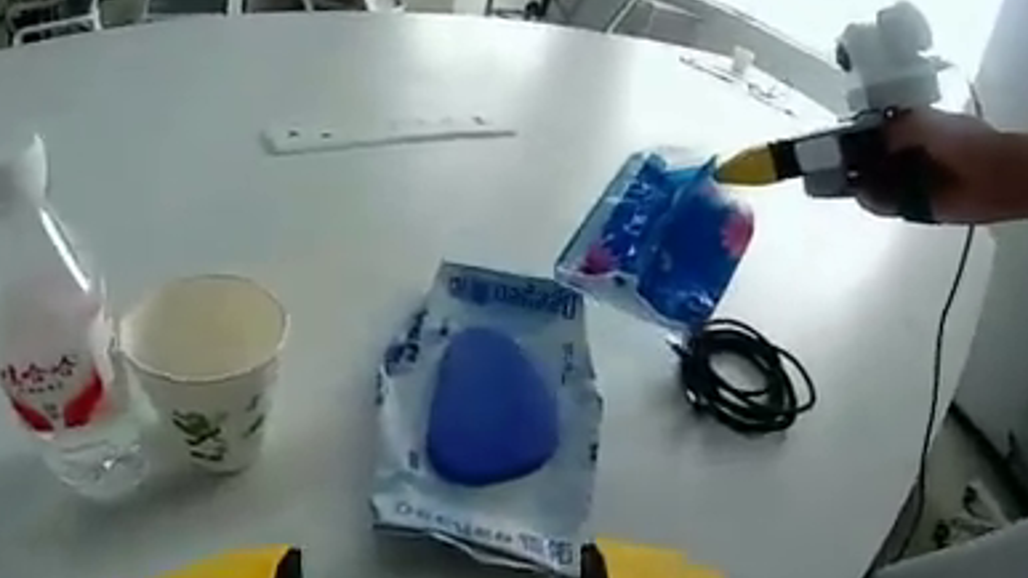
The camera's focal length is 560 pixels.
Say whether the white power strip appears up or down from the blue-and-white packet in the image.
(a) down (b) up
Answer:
b
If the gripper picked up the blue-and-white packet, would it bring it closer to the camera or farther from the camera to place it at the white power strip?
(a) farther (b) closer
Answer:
a
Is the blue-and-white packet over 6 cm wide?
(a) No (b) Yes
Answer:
b
